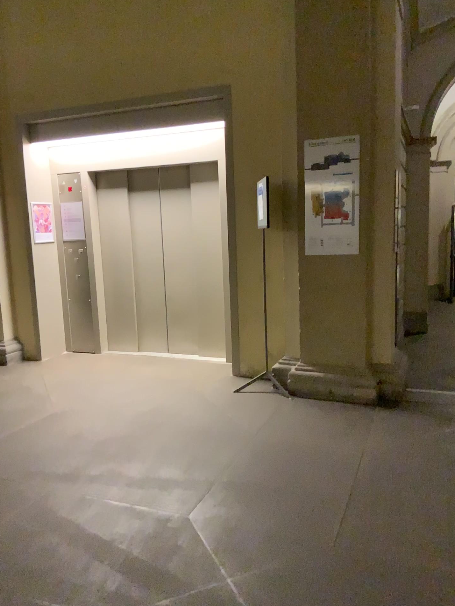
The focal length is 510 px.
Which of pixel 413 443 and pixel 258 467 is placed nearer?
pixel 258 467

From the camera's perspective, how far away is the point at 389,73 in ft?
12.6

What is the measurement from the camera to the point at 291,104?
14.1 ft

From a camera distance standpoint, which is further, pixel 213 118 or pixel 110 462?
pixel 213 118

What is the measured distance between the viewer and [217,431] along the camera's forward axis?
356 centimetres

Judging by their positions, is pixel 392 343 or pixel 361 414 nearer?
pixel 361 414

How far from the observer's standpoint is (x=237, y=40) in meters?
4.44

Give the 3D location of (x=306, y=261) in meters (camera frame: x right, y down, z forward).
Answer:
(0.65, -0.34, 4.15)

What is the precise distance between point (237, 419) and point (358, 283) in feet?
4.75

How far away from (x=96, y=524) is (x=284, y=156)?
3.25m

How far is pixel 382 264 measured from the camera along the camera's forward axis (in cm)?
408

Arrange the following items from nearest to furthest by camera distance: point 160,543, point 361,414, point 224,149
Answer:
point 160,543 → point 361,414 → point 224,149

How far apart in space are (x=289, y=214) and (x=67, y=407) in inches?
95.0

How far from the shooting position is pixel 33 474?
119 inches

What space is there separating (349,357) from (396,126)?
188 cm

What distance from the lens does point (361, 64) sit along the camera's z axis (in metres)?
3.79

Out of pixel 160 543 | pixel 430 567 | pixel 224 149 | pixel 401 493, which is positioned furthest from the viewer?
pixel 224 149

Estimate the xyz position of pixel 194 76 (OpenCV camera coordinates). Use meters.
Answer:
(-0.30, -2.05, 4.55)

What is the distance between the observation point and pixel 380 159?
3928mm

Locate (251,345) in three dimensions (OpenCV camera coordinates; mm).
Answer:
(224, 400, 4764)

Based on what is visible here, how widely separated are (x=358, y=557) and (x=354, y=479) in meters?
0.69

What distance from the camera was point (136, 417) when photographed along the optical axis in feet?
12.7

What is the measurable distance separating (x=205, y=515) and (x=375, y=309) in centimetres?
230
